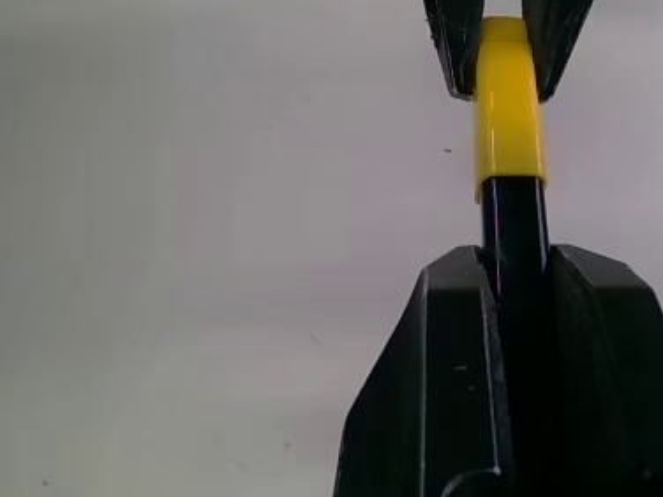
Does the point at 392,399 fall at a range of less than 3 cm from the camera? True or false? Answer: False
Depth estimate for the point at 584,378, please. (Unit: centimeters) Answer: 6.8 cm, roughly.
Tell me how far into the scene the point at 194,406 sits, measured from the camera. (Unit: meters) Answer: About 0.187 m from the camera.
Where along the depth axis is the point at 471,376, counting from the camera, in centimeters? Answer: It's roughly 6.3 cm from the lens.
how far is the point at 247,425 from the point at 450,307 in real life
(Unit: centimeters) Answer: Roughly 12.6 cm in a straight line.
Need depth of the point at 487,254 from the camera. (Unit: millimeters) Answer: Around 90 mm.
